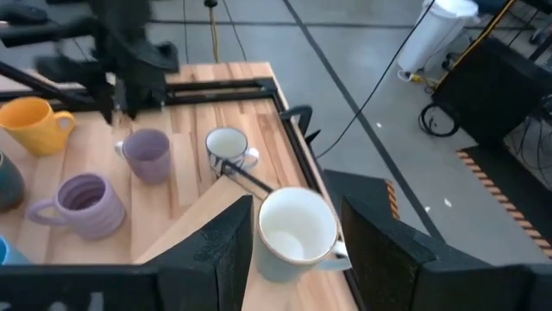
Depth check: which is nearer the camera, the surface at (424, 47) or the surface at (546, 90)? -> The surface at (546, 90)
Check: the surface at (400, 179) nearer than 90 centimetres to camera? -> No
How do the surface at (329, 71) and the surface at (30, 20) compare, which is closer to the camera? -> The surface at (30, 20)
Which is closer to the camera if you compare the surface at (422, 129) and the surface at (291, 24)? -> The surface at (422, 129)
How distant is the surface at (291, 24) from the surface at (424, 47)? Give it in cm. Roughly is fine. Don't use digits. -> One hundred twenty-nine centimetres
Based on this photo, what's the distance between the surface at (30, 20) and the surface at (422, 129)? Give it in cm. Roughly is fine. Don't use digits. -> Two hundred thirty-three centimetres
